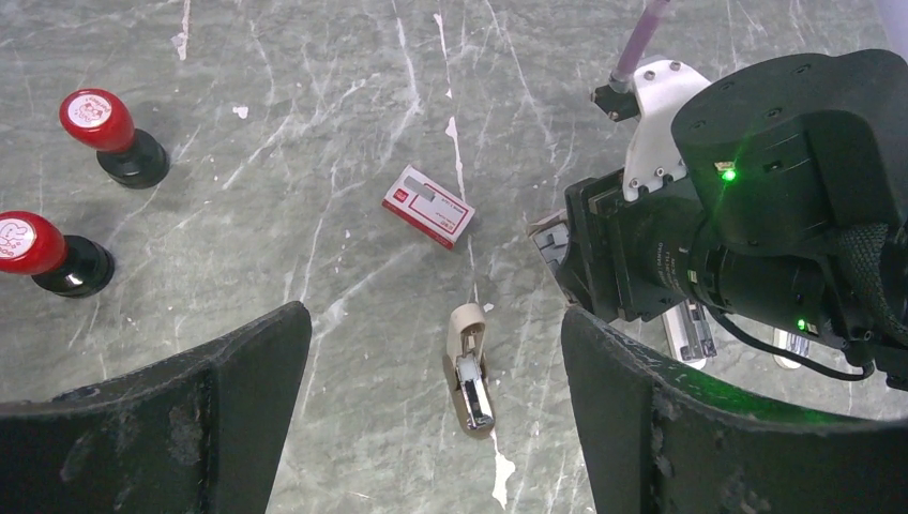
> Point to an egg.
not in view
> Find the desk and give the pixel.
x=321, y=162
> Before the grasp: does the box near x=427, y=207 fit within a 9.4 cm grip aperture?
yes
